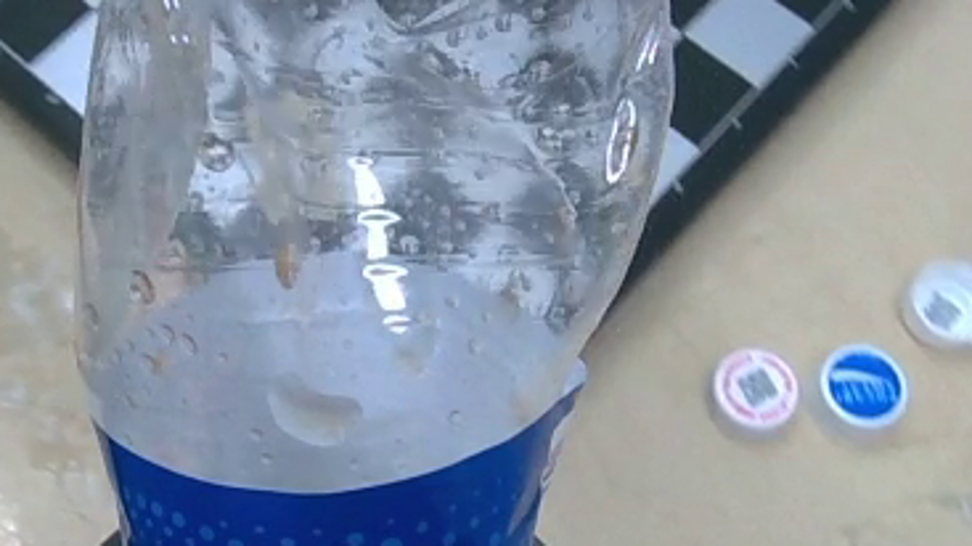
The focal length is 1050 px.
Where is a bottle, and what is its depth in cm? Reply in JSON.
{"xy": [382, 67], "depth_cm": 8.0}
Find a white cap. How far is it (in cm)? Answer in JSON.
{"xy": [952, 303], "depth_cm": 36.8}
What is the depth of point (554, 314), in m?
0.09
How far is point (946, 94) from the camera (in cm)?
40.3
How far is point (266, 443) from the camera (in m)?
0.08
